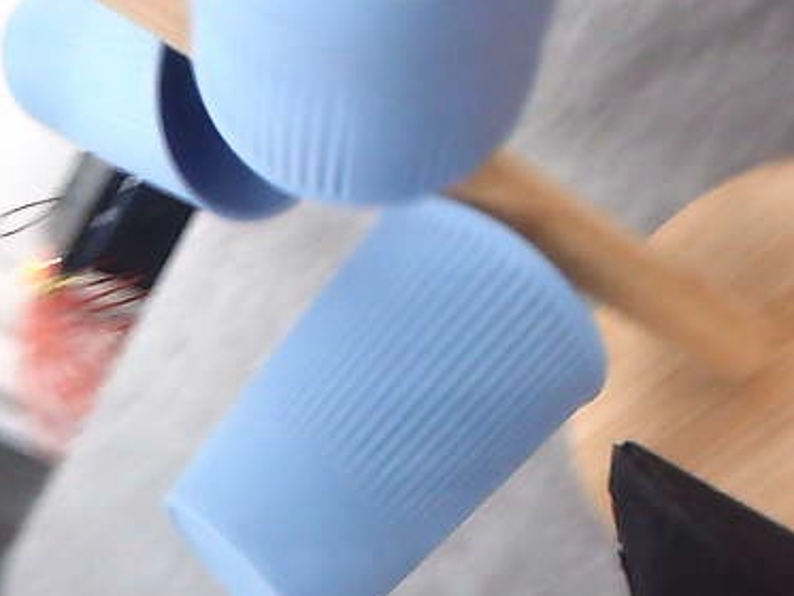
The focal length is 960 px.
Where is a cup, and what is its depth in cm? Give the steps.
Pixel: (450, 348)
Endpoints: (210, 571), (540, 256)
Span in the image = √((540 - 210)² + (571 - 256)²) = 456 px
True span ≈ 12.0 cm
Distance = focal length × true span / span in the image = 960 × 12.0 / 456 = 25.3 cm
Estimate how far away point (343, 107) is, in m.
0.174
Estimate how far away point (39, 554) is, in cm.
82.4
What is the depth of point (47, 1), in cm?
30.4
